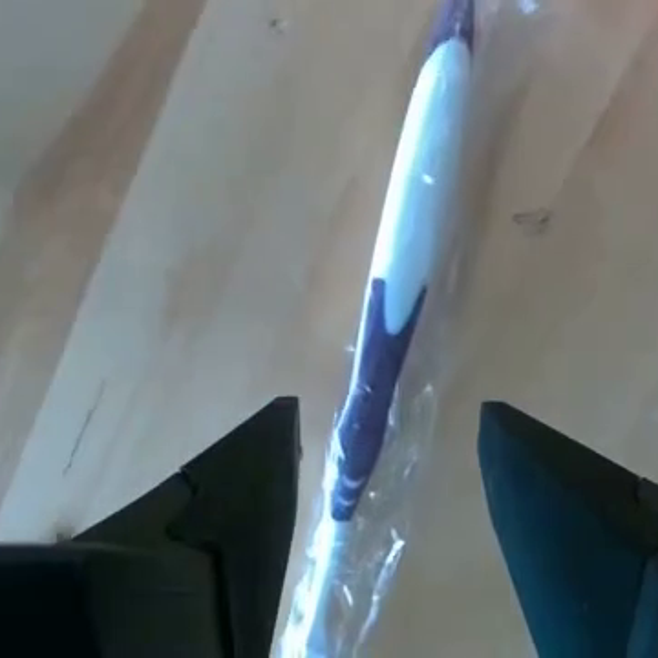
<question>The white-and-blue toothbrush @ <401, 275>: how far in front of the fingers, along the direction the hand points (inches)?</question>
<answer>1.3in</answer>
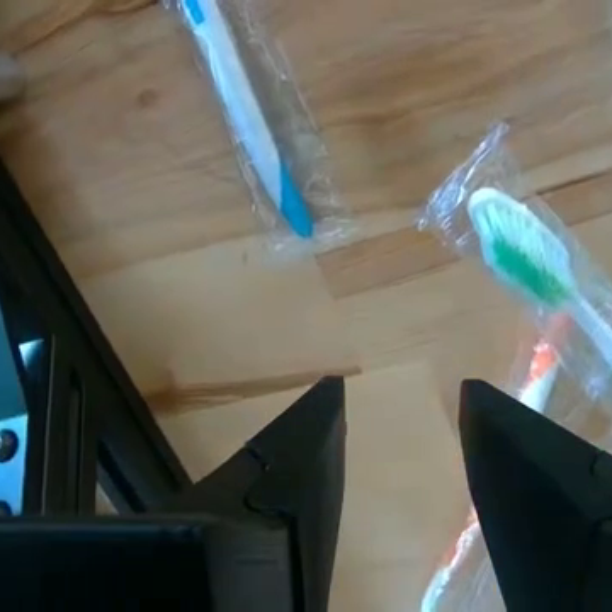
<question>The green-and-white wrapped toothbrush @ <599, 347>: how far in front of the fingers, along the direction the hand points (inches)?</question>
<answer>1.8in</answer>
